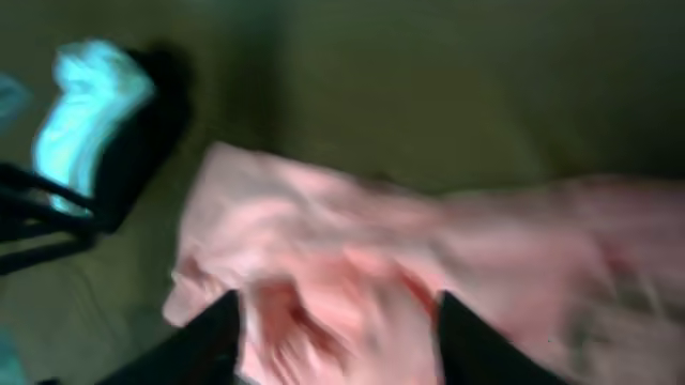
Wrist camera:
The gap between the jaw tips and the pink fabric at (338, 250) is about 173 mm.
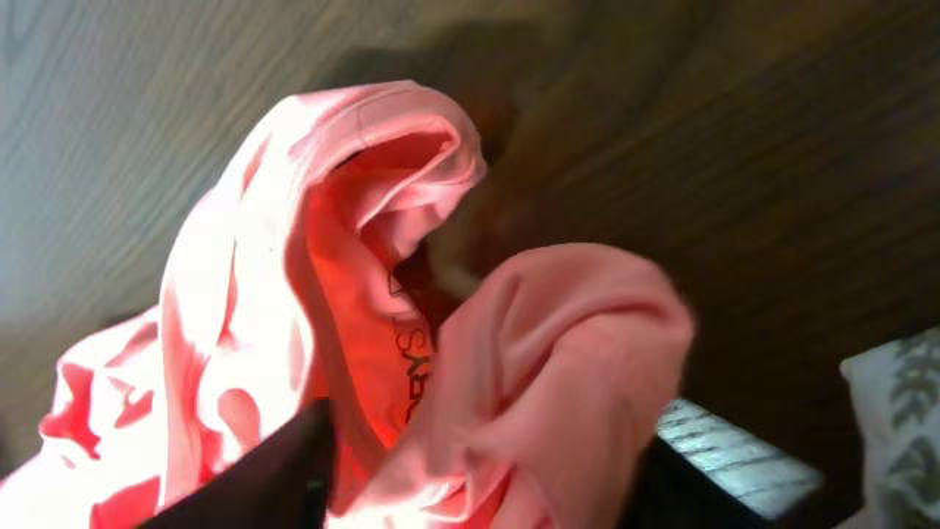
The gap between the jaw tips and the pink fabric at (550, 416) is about 26 mm.
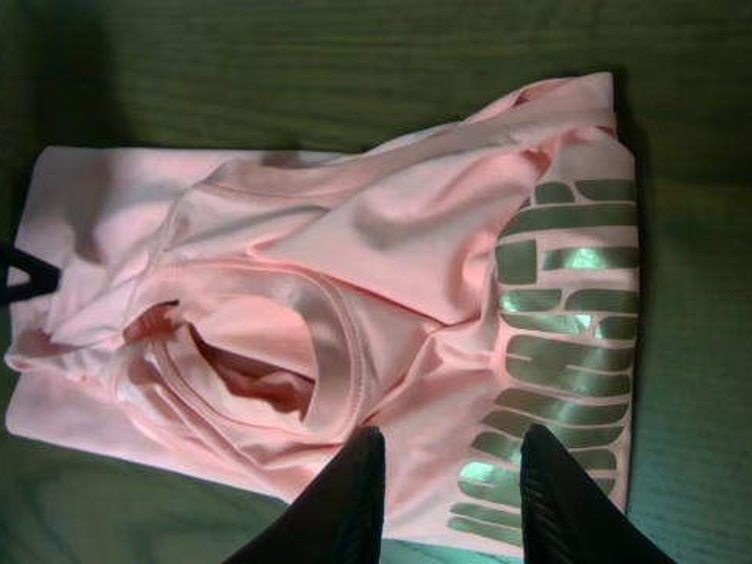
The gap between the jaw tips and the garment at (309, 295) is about 149 mm.
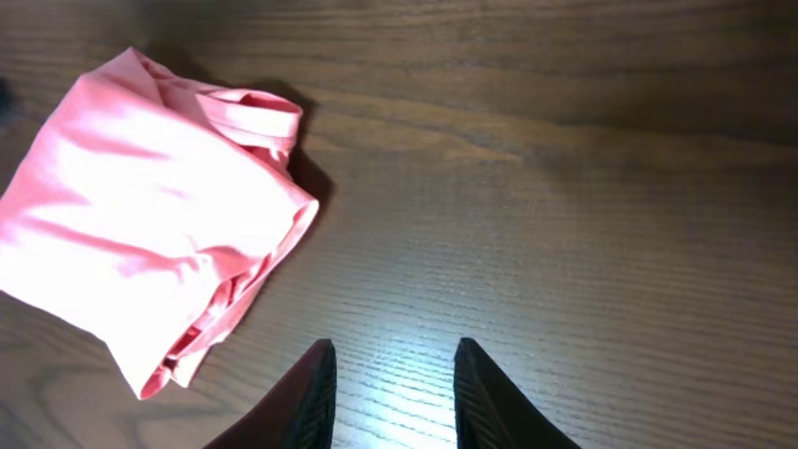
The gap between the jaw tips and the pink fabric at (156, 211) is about 220 mm.
